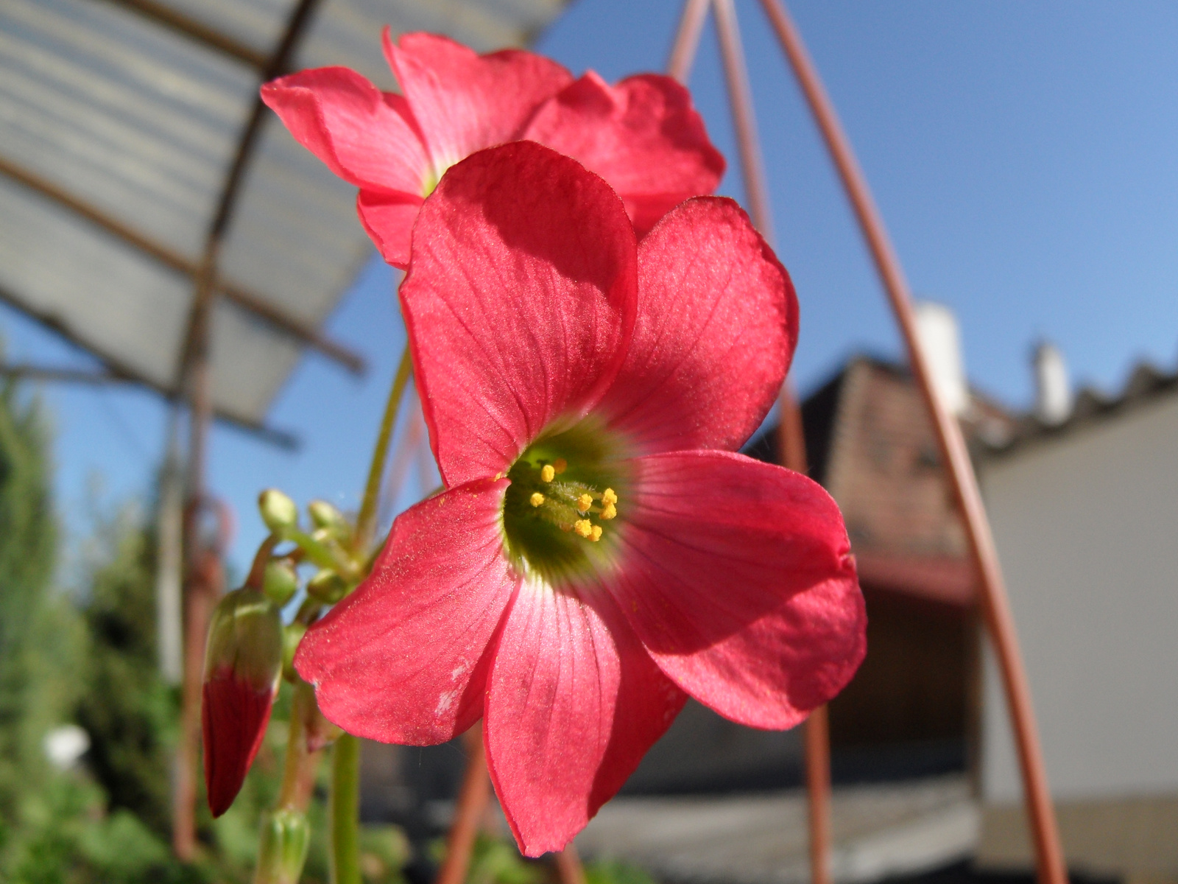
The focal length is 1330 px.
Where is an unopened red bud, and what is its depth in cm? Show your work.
Pixel: (238, 689)
Edge pixels: (219, 815), (252, 591)
Apparent size = sqrt((252 - 219)^2 + (815 - 591)^2) = 226 px
Real size ≈ 1.2 cm
Depth = focal length * real size / apparent size = 1330 * 1.2 / 226 = 7.1 cm
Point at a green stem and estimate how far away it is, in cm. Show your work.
Pixel: (380, 455)
Edge pixels: (358, 552), (408, 345)
Apparent size = sqrt((408 - 358)^2 + (552 - 345)^2) = 213 px
Real size ≈ 1.2 cm
Depth = focal length * real size / apparent size = 1330 * 1.2 / 213 = 7.5 cm
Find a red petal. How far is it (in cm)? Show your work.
Pixel: (514, 302)
Edge pixels: (476, 476), (547, 149)
Apparent size = sqrt((547 - 476)^2 + (476 - 149)^2) = 335 px
Real size ≈ 1.6 cm
Depth = focal length * real size / apparent size = 1330 * 1.6 / 335 = 6.4 cm
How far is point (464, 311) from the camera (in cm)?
6.4
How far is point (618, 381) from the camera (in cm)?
7.3
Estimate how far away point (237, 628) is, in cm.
7.1
